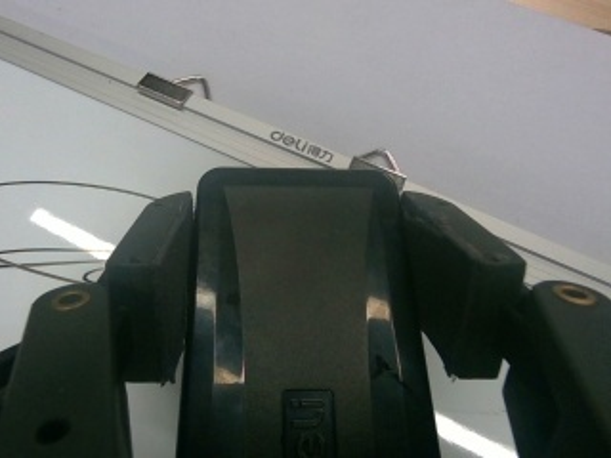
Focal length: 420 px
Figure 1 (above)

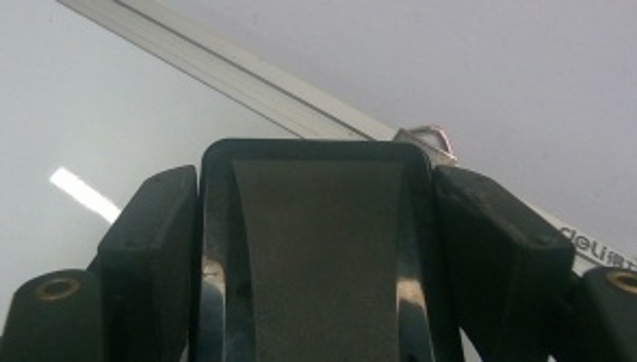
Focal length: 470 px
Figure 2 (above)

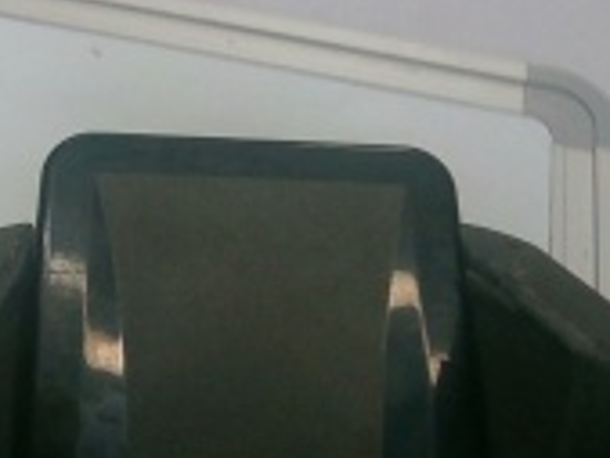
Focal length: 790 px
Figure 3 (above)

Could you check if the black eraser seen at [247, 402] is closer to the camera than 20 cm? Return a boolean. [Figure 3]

True

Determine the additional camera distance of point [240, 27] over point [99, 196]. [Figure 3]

Around 13.4 cm.

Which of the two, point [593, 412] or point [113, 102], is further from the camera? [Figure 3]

Point [113, 102].

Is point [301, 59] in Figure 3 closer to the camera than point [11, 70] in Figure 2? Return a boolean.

False

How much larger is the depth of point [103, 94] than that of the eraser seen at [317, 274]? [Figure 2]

Around 5.1 cm.

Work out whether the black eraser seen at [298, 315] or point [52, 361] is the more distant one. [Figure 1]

The black eraser seen at [298, 315].

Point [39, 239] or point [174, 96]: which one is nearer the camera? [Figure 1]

Point [39, 239].

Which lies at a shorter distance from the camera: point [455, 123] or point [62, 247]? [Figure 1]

Point [62, 247].

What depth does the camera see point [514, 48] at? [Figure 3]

Around 25.2 cm.

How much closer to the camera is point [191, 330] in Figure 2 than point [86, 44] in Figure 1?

8.4 cm.

